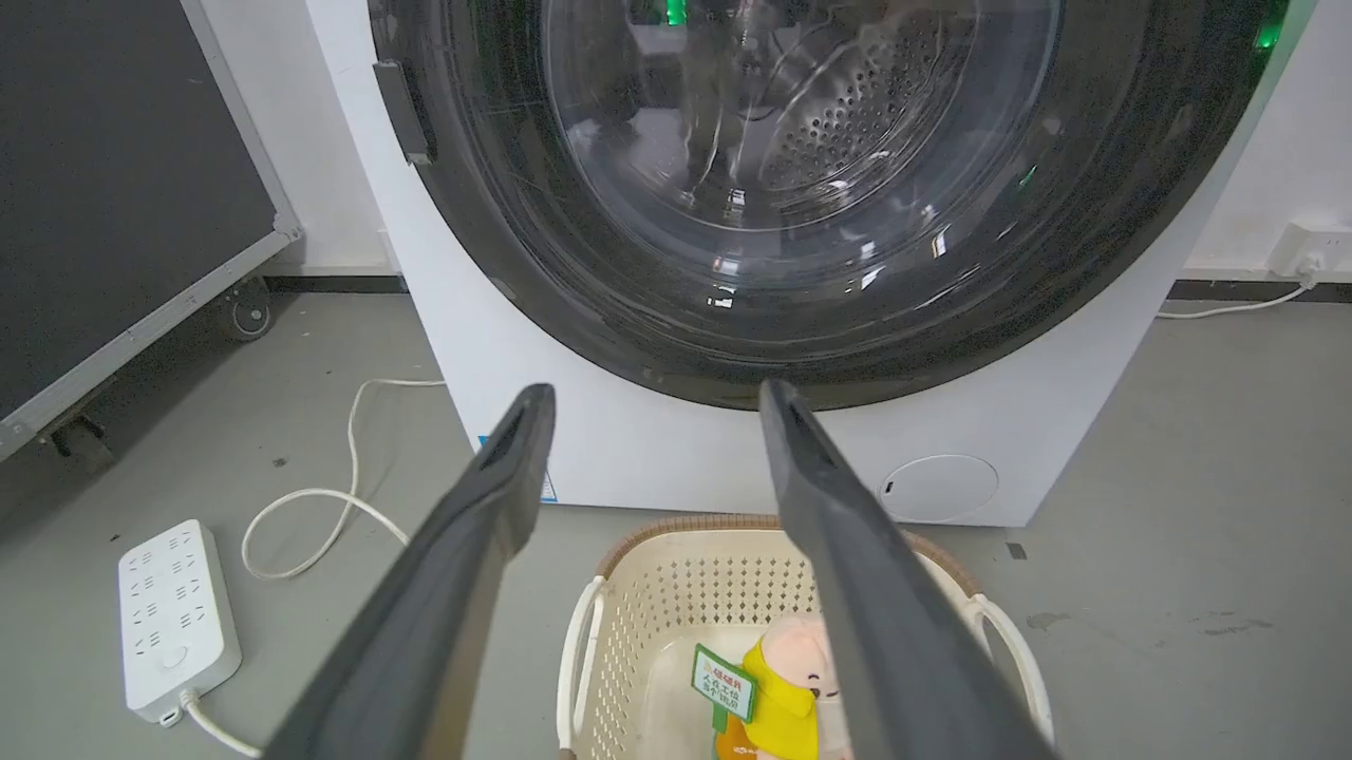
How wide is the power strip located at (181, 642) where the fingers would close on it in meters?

About 0.11 metres

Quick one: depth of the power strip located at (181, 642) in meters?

About 0.51 metres

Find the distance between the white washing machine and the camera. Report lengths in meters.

About 0.39 metres

